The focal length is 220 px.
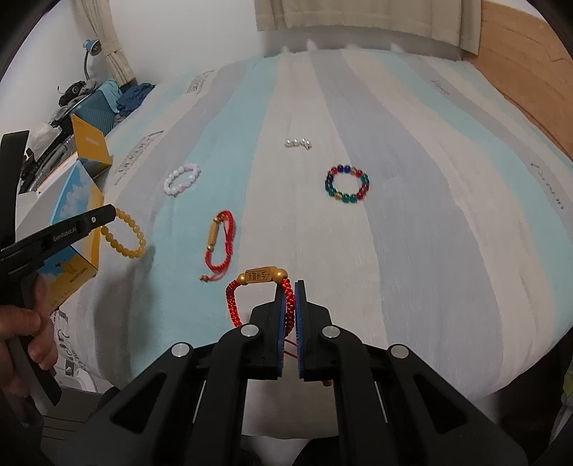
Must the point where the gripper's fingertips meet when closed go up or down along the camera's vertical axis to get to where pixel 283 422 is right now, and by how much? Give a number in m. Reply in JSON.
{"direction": "down", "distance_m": 0.124}

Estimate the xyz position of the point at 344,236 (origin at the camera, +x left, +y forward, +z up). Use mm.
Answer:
(-57, 237, -3)

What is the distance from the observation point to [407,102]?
456 mm

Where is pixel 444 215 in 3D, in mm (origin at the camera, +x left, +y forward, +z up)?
(-197, 236, 23)

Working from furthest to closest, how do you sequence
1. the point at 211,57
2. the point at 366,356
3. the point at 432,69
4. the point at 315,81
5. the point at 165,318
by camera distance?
the point at 211,57 → the point at 432,69 → the point at 315,81 → the point at 165,318 → the point at 366,356

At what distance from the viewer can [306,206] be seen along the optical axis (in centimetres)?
26.8

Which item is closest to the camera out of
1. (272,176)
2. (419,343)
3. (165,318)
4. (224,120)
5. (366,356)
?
(366,356)

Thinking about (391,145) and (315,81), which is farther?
(315,81)

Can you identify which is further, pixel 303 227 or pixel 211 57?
pixel 211 57

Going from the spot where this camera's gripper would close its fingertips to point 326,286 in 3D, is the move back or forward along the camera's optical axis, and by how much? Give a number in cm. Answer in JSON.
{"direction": "forward", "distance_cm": 7.7}

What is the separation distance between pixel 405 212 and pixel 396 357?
0.735 ft

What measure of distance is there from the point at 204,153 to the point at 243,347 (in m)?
0.399

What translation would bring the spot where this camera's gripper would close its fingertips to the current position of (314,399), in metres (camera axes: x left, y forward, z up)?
(-0.018, 0.018, -0.103)

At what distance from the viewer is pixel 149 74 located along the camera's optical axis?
857 millimetres

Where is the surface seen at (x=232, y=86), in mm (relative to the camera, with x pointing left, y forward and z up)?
(228, 680, 557)

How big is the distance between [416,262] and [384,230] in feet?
0.172

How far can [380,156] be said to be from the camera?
0.312m

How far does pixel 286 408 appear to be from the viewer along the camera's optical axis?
14.5 centimetres

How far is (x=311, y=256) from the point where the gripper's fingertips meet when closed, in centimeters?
10.1

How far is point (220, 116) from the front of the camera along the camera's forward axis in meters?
0.503

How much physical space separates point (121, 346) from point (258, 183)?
0.949 ft

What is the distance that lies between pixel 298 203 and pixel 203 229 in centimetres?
12.6

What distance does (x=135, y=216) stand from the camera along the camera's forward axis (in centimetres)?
30.4

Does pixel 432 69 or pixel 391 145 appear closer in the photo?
pixel 391 145

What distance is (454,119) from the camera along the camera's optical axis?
39.6cm

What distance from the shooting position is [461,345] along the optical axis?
0.148 meters

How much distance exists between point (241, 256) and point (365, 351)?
0.192 m
